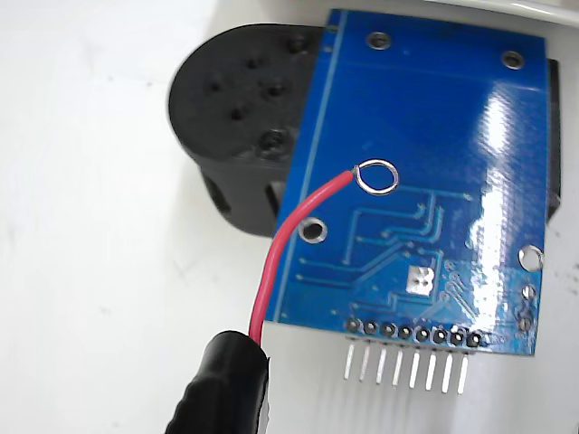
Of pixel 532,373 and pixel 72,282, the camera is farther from pixel 72,282.
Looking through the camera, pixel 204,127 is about 0.221 metres away.
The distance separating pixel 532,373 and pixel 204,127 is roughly 0.164 metres.
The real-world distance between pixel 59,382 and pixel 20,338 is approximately 0.033 metres.
